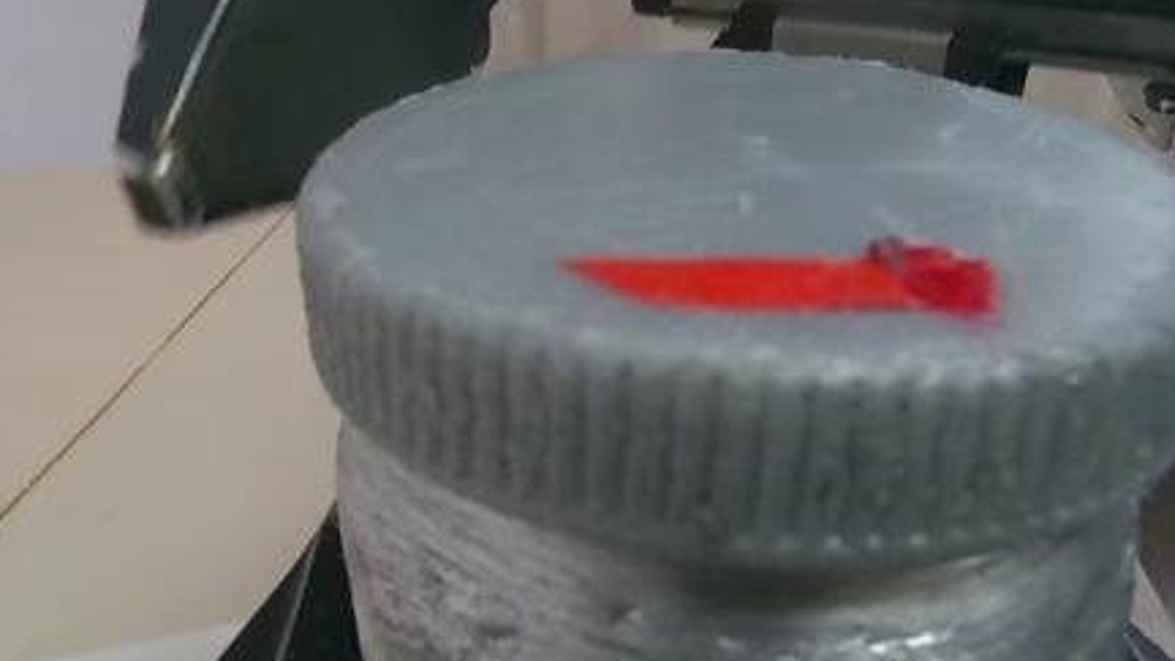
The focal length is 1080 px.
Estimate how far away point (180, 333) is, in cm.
51.3
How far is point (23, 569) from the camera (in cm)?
36.6
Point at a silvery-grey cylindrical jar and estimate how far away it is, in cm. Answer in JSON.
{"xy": [733, 597], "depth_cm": 5.1}
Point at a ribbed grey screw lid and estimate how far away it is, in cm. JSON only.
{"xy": [866, 433], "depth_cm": 4.8}
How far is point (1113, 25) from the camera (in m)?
0.098
